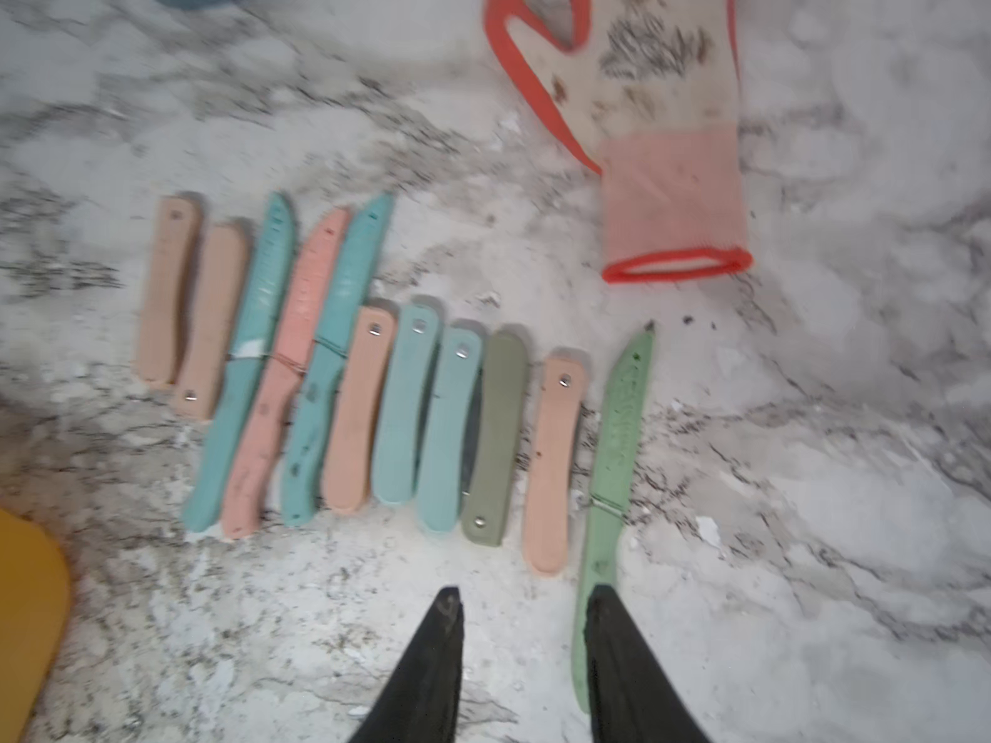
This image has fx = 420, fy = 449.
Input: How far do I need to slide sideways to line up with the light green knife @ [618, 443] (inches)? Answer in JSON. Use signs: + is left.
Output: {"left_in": -1.9}
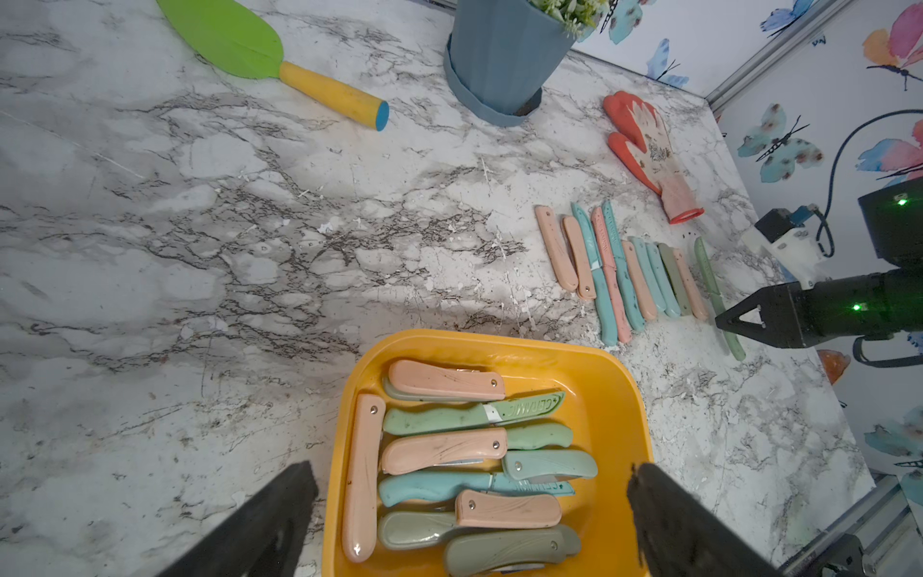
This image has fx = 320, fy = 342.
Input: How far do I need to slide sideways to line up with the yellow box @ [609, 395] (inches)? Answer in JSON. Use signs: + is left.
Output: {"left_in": -5.0}
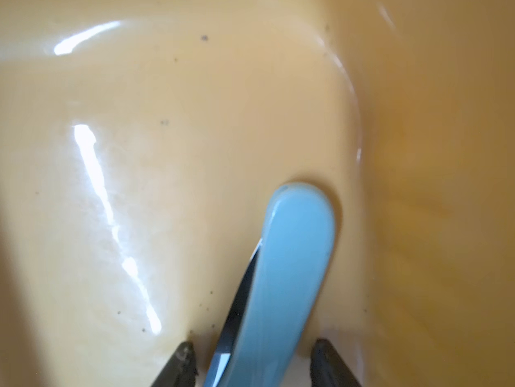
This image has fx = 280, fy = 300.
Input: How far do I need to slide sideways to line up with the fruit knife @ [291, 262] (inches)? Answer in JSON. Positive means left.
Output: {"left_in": -0.5}
